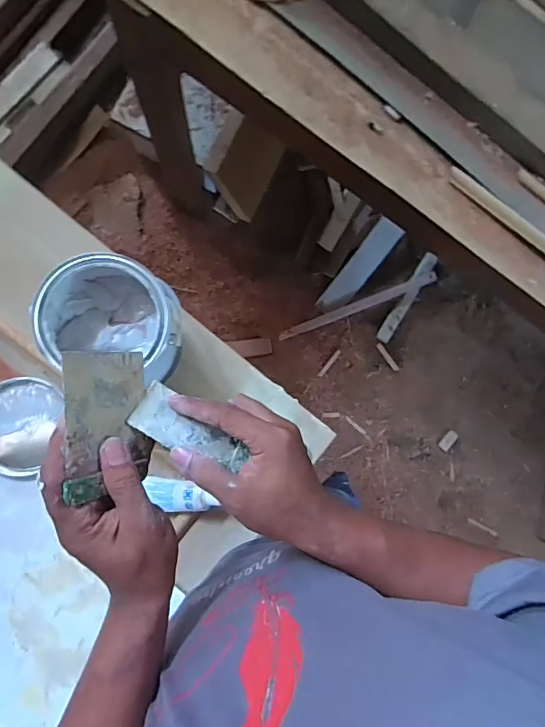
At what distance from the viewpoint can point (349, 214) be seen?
1535mm

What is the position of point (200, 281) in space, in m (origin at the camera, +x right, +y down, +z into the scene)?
(-0.225, -0.250, 1.490)

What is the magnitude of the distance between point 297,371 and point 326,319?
198 millimetres

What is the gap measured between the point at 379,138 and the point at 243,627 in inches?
27.77

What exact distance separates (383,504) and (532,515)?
537 mm

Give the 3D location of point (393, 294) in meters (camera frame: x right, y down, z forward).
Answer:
(0.397, -0.220, 1.553)

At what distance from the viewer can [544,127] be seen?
0.741 metres

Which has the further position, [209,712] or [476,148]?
[476,148]

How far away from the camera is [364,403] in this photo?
1.552 m

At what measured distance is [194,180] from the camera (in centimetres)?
147.2

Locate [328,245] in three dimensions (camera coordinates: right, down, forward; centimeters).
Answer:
(18.4, -37.4, 154.8)

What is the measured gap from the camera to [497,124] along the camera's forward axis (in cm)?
76.3

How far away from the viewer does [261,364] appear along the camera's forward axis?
60.40 inches

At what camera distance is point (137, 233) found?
154.9 cm

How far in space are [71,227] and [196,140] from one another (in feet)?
2.574

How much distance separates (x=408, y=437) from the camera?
151.9 cm

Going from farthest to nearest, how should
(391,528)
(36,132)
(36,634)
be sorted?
(36,132) → (36,634) → (391,528)

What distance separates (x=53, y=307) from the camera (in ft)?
1.854

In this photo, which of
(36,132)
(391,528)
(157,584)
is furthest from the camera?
(36,132)

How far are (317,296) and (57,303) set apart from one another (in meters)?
1.145

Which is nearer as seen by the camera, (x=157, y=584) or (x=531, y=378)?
(x=157, y=584)

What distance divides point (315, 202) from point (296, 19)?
32.64 inches

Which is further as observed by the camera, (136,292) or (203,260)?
(203,260)
